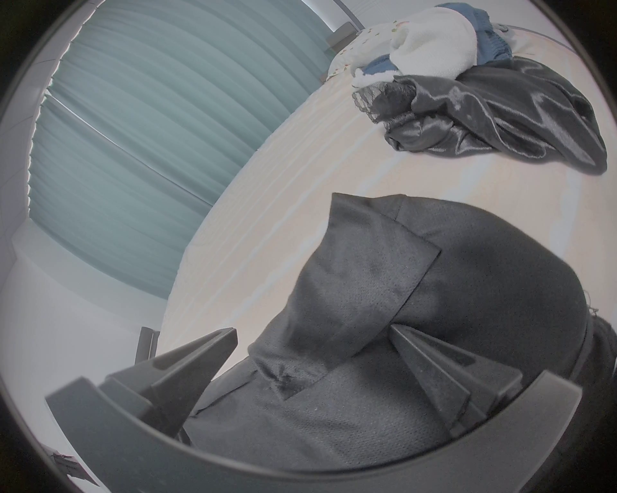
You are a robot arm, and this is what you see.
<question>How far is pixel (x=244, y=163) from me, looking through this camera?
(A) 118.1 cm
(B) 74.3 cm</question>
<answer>(A)</answer>
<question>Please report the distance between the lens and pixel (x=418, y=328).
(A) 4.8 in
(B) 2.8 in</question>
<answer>(B)</answer>
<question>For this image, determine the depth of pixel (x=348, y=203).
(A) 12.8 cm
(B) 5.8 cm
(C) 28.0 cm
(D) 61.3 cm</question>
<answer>(A)</answer>
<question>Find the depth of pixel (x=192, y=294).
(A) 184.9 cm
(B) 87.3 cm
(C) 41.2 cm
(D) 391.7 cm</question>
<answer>(C)</answer>
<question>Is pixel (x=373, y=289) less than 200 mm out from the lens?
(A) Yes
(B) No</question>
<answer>(A)</answer>
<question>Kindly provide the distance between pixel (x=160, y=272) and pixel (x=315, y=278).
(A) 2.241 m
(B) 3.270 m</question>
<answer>(A)</answer>
